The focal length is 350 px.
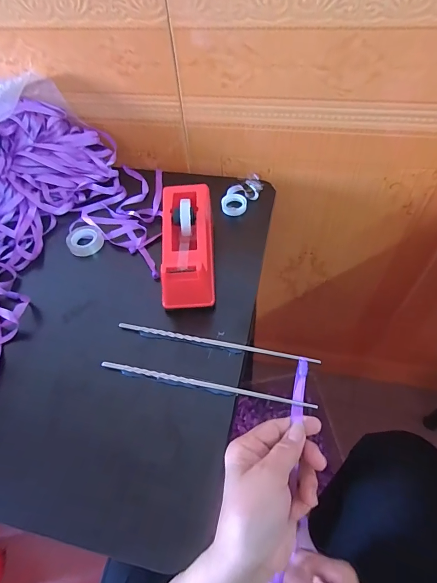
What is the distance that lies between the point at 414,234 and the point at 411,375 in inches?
22.88

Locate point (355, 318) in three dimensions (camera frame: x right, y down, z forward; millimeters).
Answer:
(356, 71, 910)

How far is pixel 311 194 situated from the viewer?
60.2 centimetres

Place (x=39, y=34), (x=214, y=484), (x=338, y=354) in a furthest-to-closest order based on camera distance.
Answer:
(x=338, y=354) > (x=39, y=34) > (x=214, y=484)

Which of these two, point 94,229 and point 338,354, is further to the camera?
point 338,354

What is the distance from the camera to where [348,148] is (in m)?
0.528

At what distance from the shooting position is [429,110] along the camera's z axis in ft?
1.527

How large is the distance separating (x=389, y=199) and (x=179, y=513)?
21.36 inches

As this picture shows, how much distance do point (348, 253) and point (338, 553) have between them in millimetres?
505

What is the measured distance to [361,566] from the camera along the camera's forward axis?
504 millimetres

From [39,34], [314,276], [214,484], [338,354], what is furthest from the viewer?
[338,354]

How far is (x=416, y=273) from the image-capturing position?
69.4cm

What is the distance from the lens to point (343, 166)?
55.0 cm

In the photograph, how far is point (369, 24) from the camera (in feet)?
1.310

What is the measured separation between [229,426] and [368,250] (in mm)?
493

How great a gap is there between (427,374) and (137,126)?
0.995 meters

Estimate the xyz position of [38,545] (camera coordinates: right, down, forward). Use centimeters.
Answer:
(-47.2, 66.6, 91.6)

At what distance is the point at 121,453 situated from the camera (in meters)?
0.324

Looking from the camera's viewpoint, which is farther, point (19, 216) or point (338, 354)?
point (338, 354)

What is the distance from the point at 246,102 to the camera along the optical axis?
504 mm

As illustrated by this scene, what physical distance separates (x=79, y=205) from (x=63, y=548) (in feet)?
2.996

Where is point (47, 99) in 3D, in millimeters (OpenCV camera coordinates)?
(-271, -305, 556)
